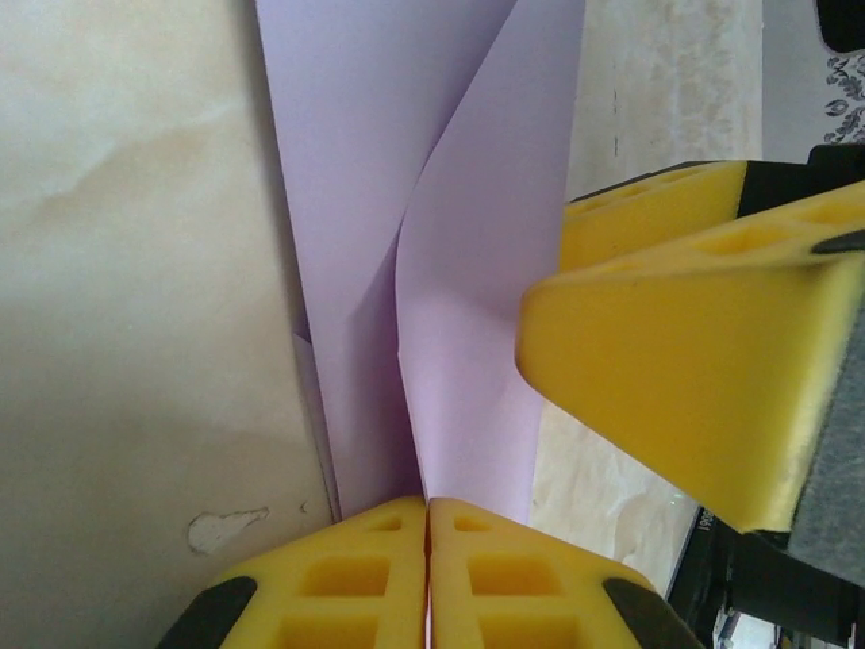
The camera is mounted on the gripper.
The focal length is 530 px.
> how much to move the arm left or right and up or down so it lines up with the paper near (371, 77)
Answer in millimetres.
9 millimetres to the left; 71 millimetres up
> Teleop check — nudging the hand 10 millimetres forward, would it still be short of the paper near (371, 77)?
yes
